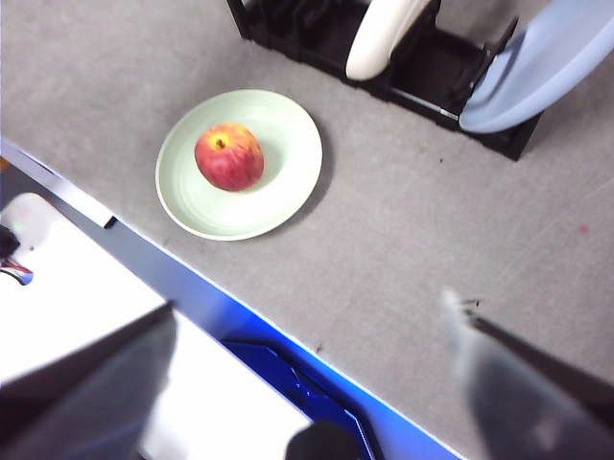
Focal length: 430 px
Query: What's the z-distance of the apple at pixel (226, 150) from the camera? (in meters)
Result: 0.457 metres
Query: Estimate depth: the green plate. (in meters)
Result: 0.504 metres
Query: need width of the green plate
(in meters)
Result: 0.199 metres
